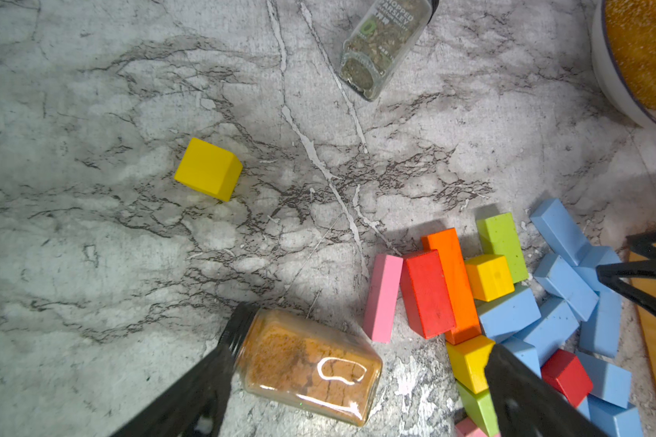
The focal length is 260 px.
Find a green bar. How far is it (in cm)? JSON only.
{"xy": [498, 237], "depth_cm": 23.3}
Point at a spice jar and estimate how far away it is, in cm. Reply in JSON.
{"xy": [386, 34], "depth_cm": 20.2}
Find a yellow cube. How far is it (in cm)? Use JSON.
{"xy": [209, 170], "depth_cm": 17.4}
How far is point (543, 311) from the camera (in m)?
0.24
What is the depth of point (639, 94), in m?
0.28
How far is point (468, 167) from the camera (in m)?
0.25
